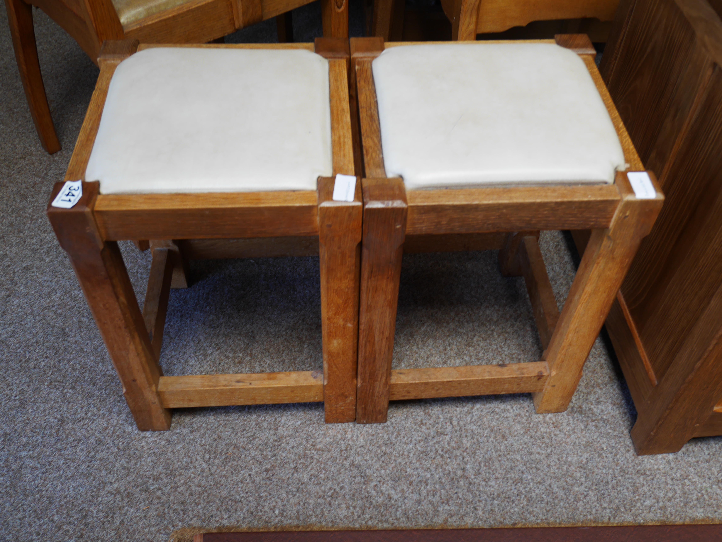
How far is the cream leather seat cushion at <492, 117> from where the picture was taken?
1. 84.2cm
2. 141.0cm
2
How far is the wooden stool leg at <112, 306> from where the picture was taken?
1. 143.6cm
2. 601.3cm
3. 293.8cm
1
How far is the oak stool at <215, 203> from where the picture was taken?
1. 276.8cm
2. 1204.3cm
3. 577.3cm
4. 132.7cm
4
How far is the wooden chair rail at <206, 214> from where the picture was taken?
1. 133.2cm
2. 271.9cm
1
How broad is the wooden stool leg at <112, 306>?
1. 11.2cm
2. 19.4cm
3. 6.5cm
3
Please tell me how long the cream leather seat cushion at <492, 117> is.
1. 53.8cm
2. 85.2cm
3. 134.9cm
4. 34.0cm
4
